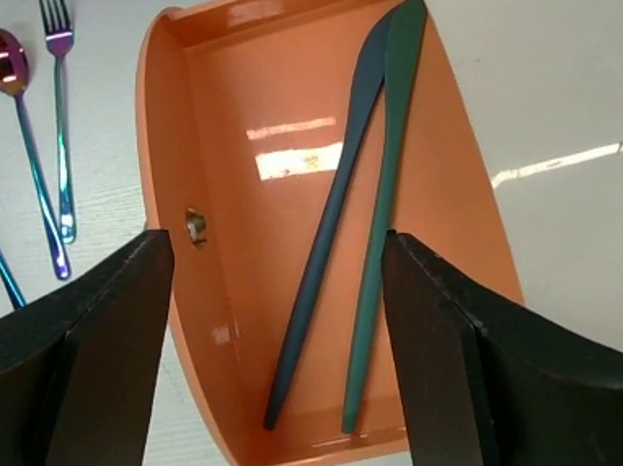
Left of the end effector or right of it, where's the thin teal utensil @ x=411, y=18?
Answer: Right, I think.
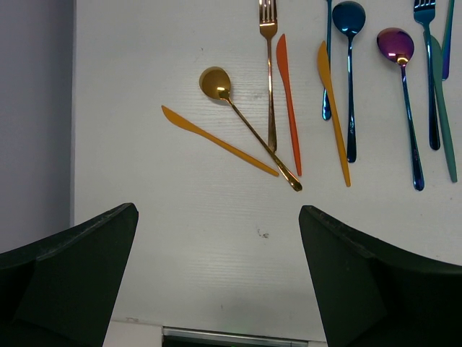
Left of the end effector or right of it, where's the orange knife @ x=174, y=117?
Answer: Left, I think.
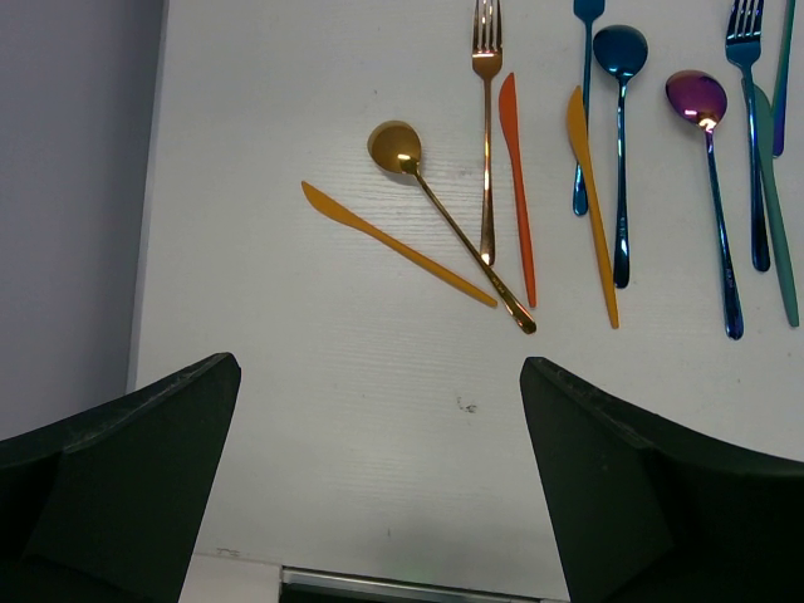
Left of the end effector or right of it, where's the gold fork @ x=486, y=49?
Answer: Right, I think.
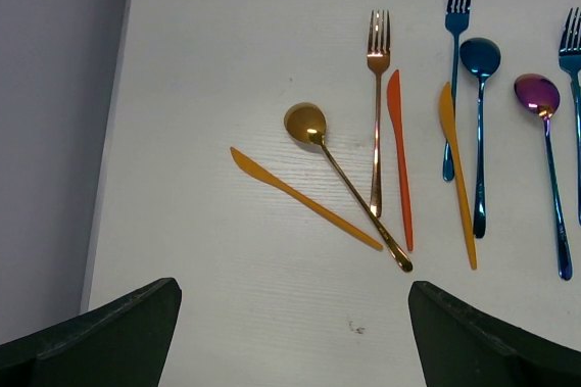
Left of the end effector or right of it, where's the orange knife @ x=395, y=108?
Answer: Right, I think.
